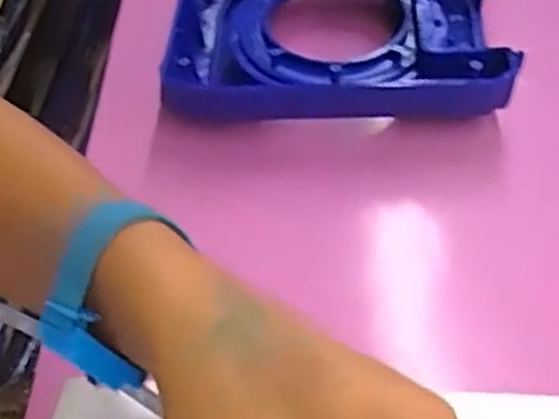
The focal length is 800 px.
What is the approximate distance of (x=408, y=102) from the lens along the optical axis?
49.6 centimetres

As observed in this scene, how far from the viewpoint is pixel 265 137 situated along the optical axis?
52.6 centimetres

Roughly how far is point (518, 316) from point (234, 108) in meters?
0.222

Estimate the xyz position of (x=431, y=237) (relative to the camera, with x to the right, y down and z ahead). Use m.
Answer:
(0.097, 0.018, 0.508)

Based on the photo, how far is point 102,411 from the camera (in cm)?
36.2

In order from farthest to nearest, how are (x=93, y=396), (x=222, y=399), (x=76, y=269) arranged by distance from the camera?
(x=93, y=396) → (x=76, y=269) → (x=222, y=399)

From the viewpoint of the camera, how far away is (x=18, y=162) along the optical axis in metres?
0.357

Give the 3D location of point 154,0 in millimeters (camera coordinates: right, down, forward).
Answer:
(-107, -177, 682)

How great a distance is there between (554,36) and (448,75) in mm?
132

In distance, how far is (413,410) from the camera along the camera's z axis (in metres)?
0.211

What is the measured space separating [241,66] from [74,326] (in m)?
0.291

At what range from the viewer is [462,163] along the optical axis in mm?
516

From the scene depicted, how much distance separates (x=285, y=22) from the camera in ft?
2.072

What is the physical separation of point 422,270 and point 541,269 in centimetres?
7.2

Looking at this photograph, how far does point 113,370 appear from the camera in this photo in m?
0.289

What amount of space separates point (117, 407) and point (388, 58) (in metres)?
0.292

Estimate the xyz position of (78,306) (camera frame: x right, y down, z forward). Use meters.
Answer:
(-0.072, 0.035, 0.281)

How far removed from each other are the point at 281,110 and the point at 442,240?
0.133 m

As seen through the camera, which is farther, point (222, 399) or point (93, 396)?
point (93, 396)

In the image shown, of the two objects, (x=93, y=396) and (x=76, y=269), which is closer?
(x=76, y=269)

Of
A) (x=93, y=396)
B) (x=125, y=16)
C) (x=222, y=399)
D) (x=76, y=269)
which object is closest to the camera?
(x=222, y=399)

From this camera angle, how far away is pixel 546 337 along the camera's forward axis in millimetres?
478

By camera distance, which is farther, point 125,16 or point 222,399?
point 125,16
